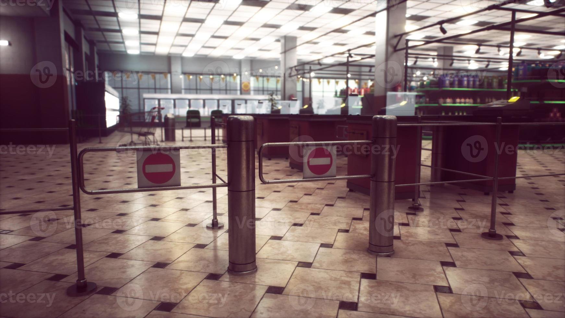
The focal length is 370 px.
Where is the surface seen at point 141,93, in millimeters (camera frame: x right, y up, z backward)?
(-7926, 3676, -20531)

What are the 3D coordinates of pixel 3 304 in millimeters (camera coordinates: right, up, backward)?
(-1330, -694, -1737)

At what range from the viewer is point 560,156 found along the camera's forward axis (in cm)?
768

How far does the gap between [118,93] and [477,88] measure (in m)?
16.6

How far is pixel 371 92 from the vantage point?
1034cm

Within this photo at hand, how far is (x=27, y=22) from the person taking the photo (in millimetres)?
8922

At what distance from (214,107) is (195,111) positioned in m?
9.28

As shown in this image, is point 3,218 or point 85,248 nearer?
point 85,248

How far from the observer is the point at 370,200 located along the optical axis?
2258 mm

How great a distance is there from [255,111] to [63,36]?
38.7 feet

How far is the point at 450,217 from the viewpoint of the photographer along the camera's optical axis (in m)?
3.22

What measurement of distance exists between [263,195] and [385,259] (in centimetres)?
199

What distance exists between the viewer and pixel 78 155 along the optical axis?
1.78 metres

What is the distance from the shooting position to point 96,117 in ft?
40.7

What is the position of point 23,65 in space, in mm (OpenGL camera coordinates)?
(-6388, 2319, -9016)

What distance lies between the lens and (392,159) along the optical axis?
2225 millimetres

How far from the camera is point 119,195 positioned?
4.06 metres

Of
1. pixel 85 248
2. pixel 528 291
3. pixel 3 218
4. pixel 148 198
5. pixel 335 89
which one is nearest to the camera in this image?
pixel 528 291

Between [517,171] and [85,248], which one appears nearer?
[85,248]

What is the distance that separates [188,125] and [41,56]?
4.19 m

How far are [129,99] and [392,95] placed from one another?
16039 mm

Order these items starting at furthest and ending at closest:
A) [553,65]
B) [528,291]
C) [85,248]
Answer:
1. [553,65]
2. [85,248]
3. [528,291]

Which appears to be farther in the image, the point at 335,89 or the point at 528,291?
the point at 335,89
